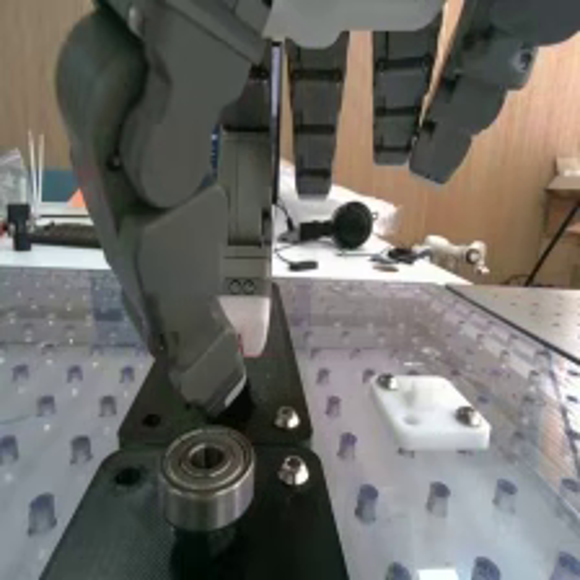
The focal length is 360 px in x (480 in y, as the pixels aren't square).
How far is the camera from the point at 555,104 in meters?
2.70

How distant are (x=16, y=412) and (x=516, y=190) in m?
3.28

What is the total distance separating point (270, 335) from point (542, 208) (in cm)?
333.2

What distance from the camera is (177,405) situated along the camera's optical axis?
0.14 m

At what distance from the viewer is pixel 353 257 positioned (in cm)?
88.0

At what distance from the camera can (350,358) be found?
20.7cm

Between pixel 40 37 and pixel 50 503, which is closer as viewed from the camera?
pixel 50 503

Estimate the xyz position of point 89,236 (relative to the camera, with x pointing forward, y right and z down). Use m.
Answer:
(0.809, -0.469, -0.090)

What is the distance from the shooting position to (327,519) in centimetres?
9.5

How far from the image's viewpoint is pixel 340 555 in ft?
0.28

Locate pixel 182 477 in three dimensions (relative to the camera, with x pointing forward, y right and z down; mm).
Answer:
(81, -25, 33)

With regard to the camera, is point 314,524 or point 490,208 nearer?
point 314,524

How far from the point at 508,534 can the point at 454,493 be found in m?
0.02

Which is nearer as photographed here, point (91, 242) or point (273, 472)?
point (273, 472)

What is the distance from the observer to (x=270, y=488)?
0.341 ft

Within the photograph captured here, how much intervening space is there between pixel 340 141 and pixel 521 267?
1.73 meters

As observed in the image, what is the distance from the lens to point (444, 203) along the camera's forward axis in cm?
267.6

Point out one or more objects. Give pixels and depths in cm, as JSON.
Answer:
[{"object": "metal bearing", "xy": [208, 477], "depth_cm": 8.1}, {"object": "white block", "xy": [431, 412], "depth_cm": 14.6}, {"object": "black plate", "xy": [309, 511], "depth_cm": 9.8}]
